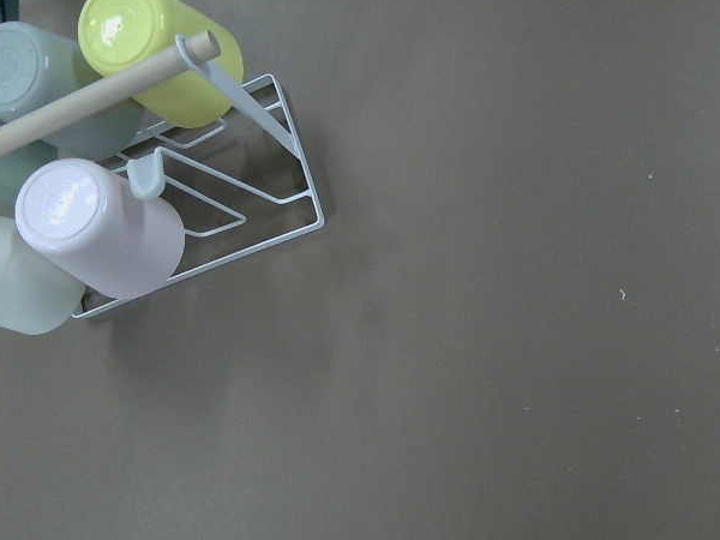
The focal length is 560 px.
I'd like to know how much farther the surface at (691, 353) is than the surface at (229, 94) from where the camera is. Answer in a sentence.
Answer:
The depth gap between the surface at (229, 94) and the farther surface at (691, 353) is 0.05 meters.
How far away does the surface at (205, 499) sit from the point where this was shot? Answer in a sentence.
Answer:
From the viewpoint of this photo, the surface at (205, 499) is 0.44 meters away.
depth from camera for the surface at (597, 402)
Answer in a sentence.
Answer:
The range from the camera to the surface at (597, 402) is 0.39 meters.
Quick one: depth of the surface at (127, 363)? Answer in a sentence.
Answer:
In this image, the depth of the surface at (127, 363) is roughly 0.47 meters.
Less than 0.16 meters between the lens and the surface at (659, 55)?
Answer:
no
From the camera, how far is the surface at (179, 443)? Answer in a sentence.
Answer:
The surface at (179, 443) appears at a camera distance of 0.45 meters.
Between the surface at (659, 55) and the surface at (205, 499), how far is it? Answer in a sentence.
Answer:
The distance of the surface at (205, 499) from the surface at (659, 55) is about 0.48 meters.
